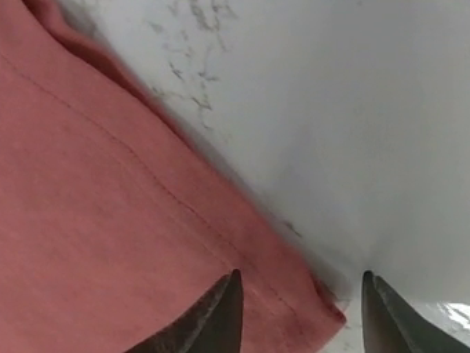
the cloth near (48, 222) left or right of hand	left
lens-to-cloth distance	17.2 centimeters
